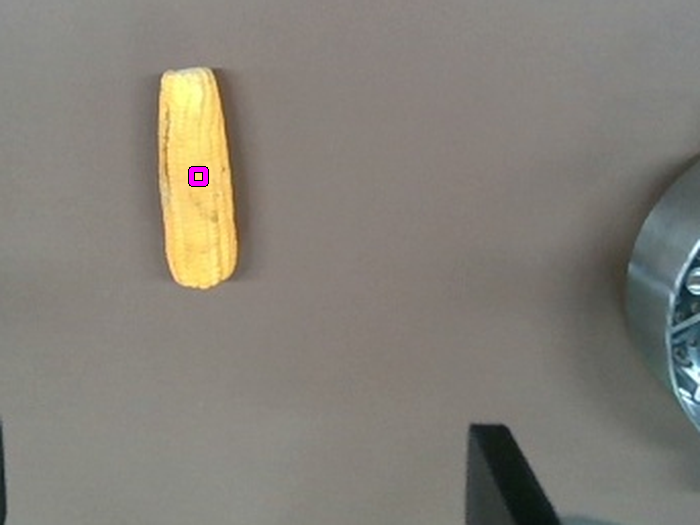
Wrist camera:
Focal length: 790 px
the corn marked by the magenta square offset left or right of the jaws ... left 51 millimetres
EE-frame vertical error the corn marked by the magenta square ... up 1 millimetre
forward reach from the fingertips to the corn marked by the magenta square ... 377 millimetres
